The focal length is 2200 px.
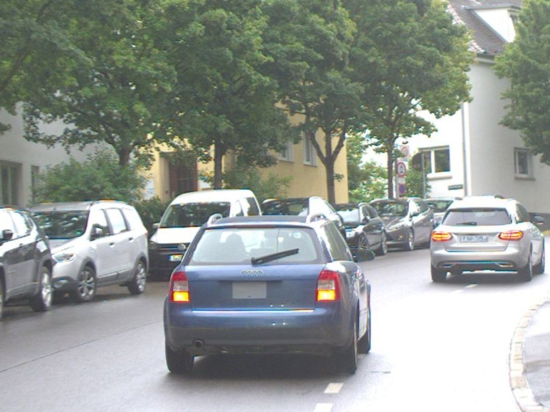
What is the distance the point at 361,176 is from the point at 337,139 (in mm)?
2239

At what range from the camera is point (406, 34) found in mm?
61514

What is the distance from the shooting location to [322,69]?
173ft

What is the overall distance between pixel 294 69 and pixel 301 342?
3480 cm

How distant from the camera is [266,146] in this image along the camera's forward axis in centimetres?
5588

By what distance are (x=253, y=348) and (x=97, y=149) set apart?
3662 centimetres

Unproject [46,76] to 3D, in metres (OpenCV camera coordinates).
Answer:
(-4.39, -2.48, 42.28)

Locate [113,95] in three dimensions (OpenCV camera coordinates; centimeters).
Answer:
(-336, -229, 4585)

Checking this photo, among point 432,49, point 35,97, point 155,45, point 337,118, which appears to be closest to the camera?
point 35,97

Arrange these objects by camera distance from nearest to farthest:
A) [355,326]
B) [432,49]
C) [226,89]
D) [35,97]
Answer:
1. [355,326]
2. [35,97]
3. [226,89]
4. [432,49]

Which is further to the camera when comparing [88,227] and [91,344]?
[88,227]

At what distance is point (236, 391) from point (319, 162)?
51409 millimetres

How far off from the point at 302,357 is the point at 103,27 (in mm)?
22781

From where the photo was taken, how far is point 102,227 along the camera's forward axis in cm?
3690

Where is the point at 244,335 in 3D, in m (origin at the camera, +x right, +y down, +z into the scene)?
(-0.26, 1.09, 18.63)

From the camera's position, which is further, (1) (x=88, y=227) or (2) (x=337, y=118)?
(2) (x=337, y=118)

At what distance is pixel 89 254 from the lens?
3600 cm

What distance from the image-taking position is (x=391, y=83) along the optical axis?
66.4 m

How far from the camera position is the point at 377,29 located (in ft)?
204

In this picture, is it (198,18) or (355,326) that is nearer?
(355,326)

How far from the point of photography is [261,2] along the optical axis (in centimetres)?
4734

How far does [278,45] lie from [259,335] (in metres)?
30.8

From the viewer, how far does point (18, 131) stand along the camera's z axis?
138 feet
